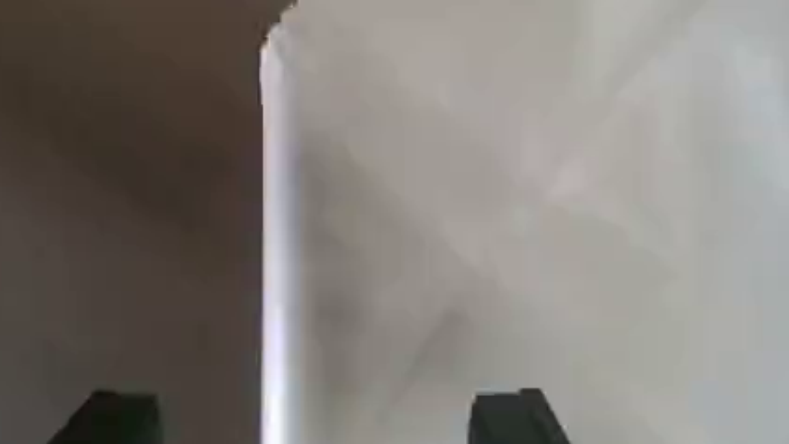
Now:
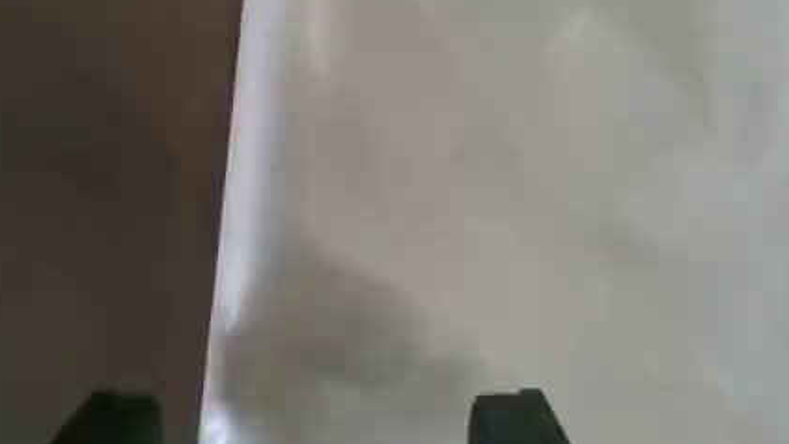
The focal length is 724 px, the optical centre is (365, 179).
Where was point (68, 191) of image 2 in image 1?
[150, 367]
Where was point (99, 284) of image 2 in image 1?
[181, 435]
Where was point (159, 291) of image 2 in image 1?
[226, 438]
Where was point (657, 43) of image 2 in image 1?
[623, 208]
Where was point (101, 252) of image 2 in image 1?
[180, 411]
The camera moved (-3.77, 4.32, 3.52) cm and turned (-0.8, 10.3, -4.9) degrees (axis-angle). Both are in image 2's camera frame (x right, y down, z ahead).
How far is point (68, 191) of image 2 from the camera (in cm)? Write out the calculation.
Match in image 1: (150, 367)
Lens distortion: small
Without the rotation = (150, 367) rotated by (0.8, -10.3, 4.9) degrees = (-17, 344)
Parallax in y = 344 - 191 = 153 px
Pixels from centre = 344 - 179 = 165 px
Depth = (focal length · move down - pixels from centre · move ahead) / parallax = (724 · 4.32 - 165 · 3.52) / 153 = (3127.68 - 580.8) / 153 = 2546.88 / 153 = 16.6 cm
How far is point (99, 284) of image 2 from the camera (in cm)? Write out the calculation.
Match in image 1: (181, 435)
Lens distortion: small
Without the rotation = (181, 435) rotated by (0.8, -10.3, 4.9) degrees = (13, 417)
Parallax in y = 417 - 284 = 133 px
Pixels from centre = 417 - 179 = 238 px
Depth = (focal length · move down - pixels from centre · move ahead) / parallax = (724 · 4.32 - 238 · 3.52) / 133 = (3127.68 - 837.76) / 133 = 2289.92 / 133 = 17.2 cm
